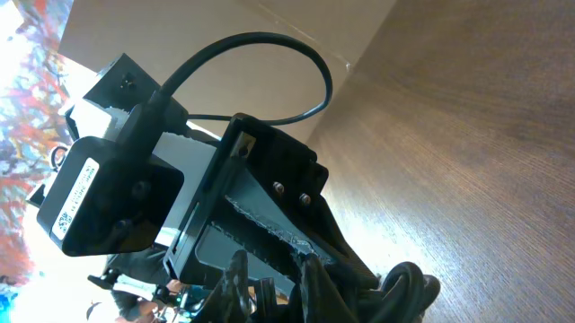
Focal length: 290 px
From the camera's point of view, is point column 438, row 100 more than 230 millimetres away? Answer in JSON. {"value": true}
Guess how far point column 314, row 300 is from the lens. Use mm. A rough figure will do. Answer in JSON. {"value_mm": 64}
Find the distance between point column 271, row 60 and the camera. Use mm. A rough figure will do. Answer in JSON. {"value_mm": 885}
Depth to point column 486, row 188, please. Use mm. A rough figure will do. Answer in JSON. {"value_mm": 305}
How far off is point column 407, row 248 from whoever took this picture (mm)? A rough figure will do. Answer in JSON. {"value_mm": 366}
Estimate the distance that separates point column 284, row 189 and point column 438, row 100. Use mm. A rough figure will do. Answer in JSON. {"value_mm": 380}
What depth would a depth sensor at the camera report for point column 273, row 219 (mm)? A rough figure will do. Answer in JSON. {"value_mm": 132}
